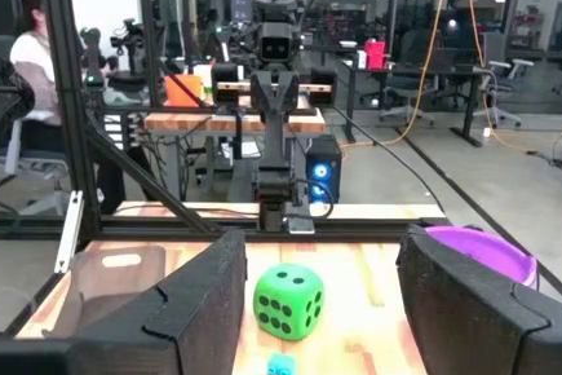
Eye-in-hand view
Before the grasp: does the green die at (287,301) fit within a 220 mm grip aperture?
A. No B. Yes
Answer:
B.
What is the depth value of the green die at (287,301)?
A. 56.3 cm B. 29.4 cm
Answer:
A.
